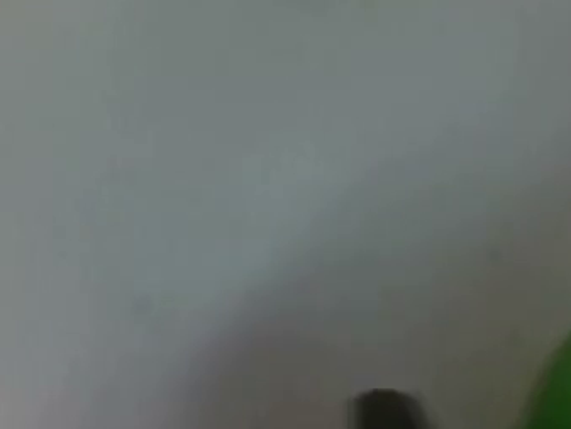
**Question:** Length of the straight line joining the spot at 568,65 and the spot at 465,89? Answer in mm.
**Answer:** 14 millimeters.

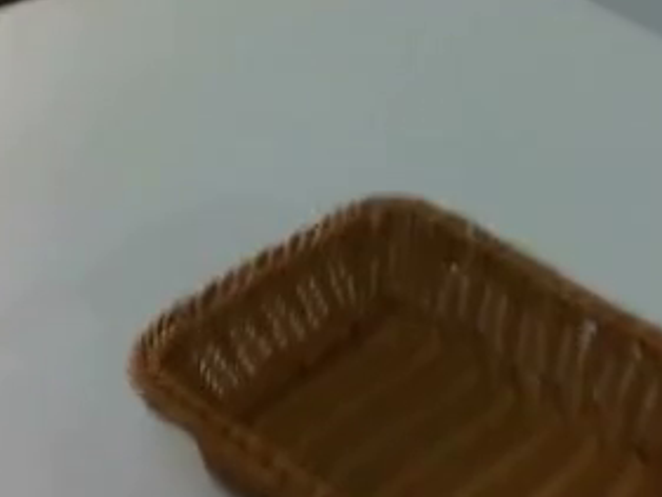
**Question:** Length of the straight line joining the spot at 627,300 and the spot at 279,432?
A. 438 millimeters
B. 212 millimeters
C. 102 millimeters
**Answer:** B

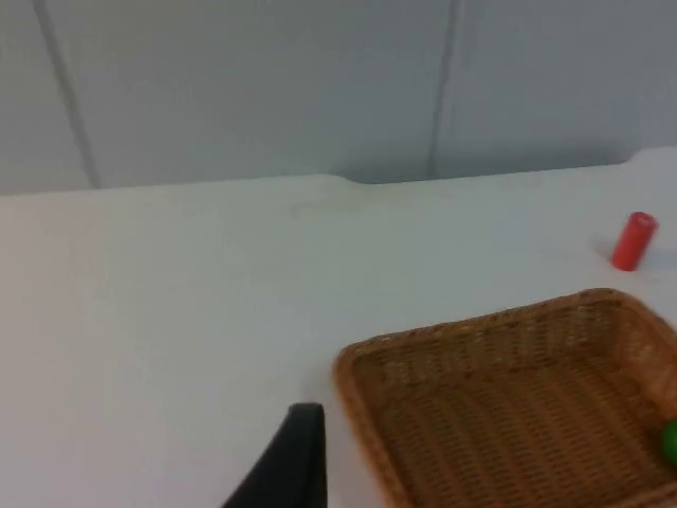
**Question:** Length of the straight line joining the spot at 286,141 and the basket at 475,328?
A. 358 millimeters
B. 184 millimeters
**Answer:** A

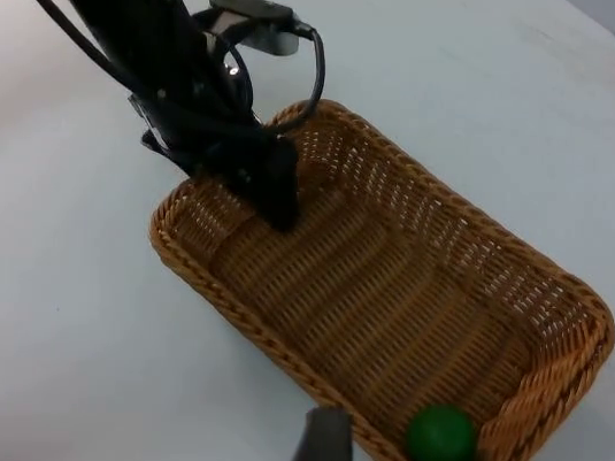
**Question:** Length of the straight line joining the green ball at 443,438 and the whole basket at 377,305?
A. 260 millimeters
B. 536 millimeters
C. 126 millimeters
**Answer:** C

